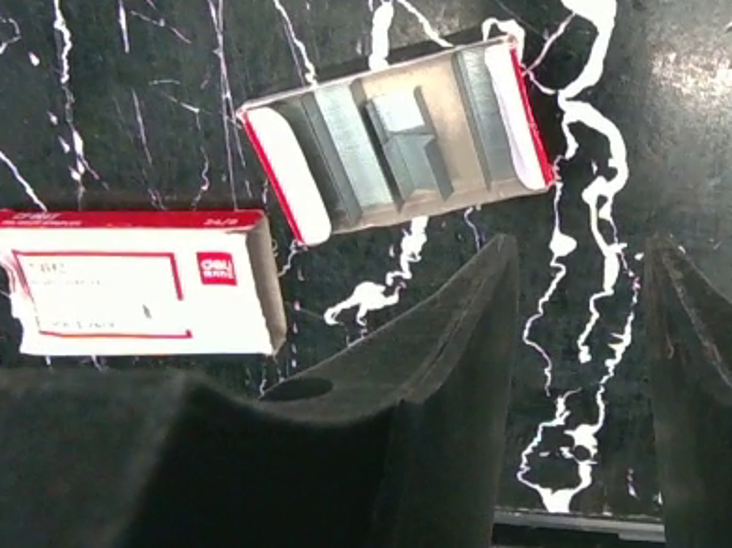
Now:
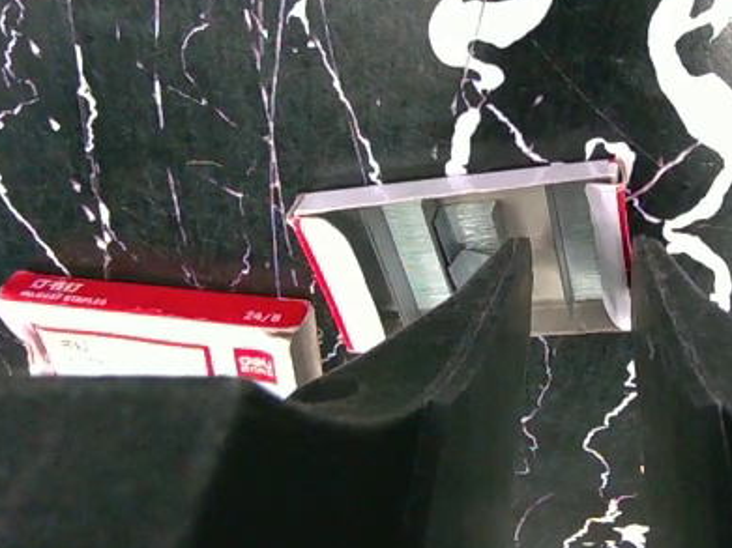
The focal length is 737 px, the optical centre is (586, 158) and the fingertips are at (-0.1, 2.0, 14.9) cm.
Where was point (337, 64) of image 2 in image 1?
out of view
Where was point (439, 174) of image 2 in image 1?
[364, 68]
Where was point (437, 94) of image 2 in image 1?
out of view
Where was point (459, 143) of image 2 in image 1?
[378, 36]
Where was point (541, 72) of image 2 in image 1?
out of view
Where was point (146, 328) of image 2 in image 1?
[117, 242]
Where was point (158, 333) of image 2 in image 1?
[127, 246]
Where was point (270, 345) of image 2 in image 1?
[228, 243]
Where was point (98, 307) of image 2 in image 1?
[73, 227]
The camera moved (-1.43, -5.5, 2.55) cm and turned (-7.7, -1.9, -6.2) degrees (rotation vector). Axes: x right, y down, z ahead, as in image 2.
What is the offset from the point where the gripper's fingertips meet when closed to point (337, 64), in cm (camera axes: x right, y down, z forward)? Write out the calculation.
Match in image 1: out of view, so can't triangulate
Estimated depth ≈ 14.0 cm
Right of the camera = (x - centre x) × depth / focal length = (337 - 586) × 14.0 / 737 = -4.7 cm
Down from the camera = (y - centre y) × depth / focal length = (64 - 158) × 14.0 / 737 = -1.8 cm
From the fingertips = (right, down, depth) - fingertips = (-4.7, -1.8, 14.0) - (-0.1, 2.0, 14.9) = (-4.6, -3.8, -0.9) cm
Would closing now pinch that exact spot? no
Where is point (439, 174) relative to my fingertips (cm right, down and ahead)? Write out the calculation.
Match in image 1: (364, 68)
Lens distortion: small
With the camera's turn undone = (364, 68) rotated by (7.7, 1.9, 6.2) degrees = (401, -56)
Shift in y = -56 - 174 = -230 px
Pixels from centre = -56 - 158 = -214 px
Depth = (focal length × move down - pixels from centre × move ahead) / shift = (737 × (-5.5) - (-214) × 2.55) / (-230) = (-4053.5 - (-545.7)) / (-230) = -3507.8 / (-230) = 15.3 cm
Right of the camera = (x - centre x) × depth / focal length = (439 - 586) × 15.3 / 737 = -3.1 cm
Down from the camera = (y - centre y) × depth / focal length = (174 - 158) × 15.3 / 737 = 0.3 cm
From the fingertips = (right, down, depth) - fingertips = (-3.1, 0.3, 15.3) - (-0.1, 2.0, 14.9) = (-3.0, -1.7, 0.4) cm
Would closing now pinch that exact spot? maybe
